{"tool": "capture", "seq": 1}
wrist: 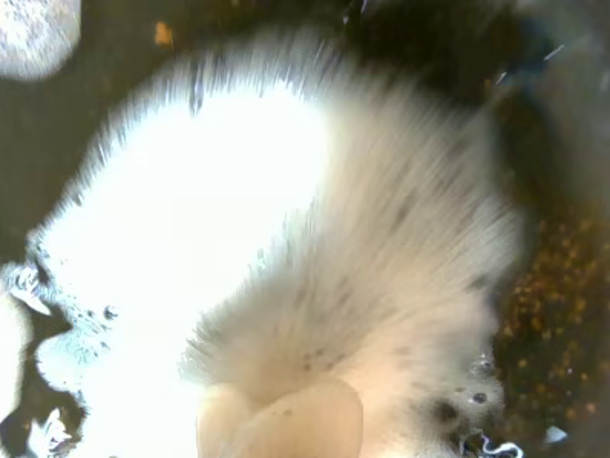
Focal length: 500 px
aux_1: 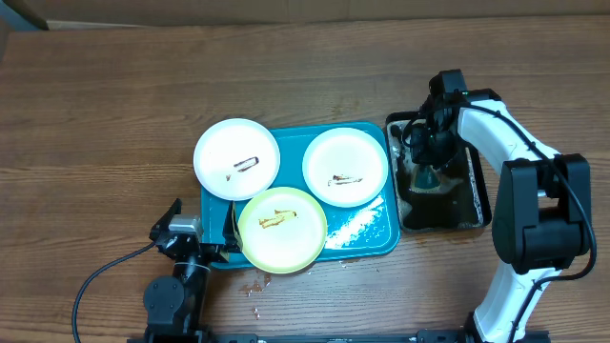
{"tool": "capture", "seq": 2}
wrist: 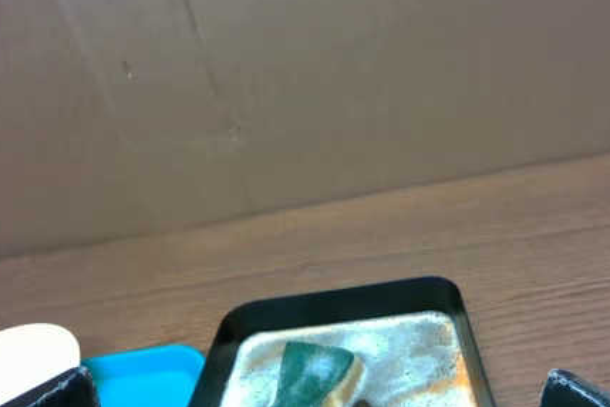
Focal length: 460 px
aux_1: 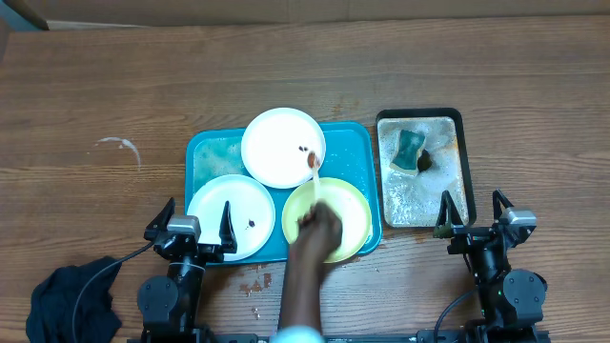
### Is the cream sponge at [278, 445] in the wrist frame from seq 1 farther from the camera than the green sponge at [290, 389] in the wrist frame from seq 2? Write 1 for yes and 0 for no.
0

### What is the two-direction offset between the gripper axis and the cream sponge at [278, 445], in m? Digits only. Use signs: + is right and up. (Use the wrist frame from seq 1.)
(+0.002, +0.014)

